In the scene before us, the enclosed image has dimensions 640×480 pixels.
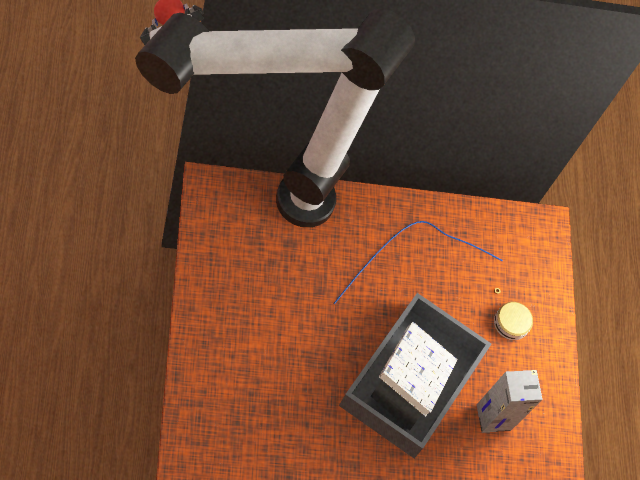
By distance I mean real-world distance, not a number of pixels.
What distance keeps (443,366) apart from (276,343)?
37.1 cm

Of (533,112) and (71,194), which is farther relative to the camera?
(71,194)

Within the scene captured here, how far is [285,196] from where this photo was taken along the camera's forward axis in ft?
10.087

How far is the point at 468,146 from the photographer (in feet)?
10.726

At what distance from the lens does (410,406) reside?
9.369 feet

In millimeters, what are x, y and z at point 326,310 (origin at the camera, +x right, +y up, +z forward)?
(15, -159, 3007)

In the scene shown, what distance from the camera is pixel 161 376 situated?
12.031 feet

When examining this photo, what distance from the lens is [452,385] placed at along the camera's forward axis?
9.778 feet

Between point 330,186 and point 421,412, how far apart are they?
0.534 meters

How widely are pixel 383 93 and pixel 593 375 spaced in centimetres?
129.5

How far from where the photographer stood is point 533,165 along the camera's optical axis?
3342 mm

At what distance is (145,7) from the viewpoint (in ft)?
13.722

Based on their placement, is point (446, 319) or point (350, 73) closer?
point (350, 73)

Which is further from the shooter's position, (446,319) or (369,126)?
(369,126)

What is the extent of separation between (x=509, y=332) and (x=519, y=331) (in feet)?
0.078

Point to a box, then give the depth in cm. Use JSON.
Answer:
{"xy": [509, 401], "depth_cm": 276.8}

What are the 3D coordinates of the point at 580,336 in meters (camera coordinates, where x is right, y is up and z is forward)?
(0.773, -0.286, 3.958)

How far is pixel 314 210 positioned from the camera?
10.080 ft
